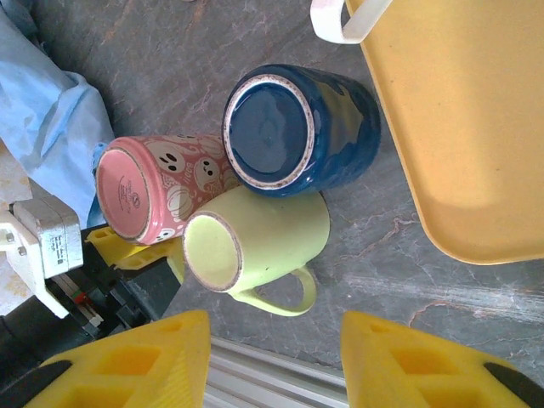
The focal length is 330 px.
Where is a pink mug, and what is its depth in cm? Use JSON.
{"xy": [157, 191], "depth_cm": 23.4}
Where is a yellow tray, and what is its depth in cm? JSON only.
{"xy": [459, 128], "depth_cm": 21.6}
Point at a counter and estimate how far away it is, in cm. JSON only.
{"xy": [408, 254], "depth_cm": 25.2}
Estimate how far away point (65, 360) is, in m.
0.064
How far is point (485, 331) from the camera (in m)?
0.230
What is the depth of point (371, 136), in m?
0.237
